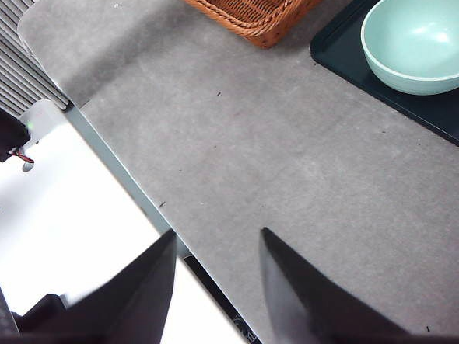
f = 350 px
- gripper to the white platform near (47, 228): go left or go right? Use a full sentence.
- To reach the white platform near (47, 228), the hand has to go left.
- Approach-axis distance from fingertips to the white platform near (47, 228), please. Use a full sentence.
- Looking down the gripper's axis, the fingertips are behind the white platform near (47, 228) by 26.8cm.
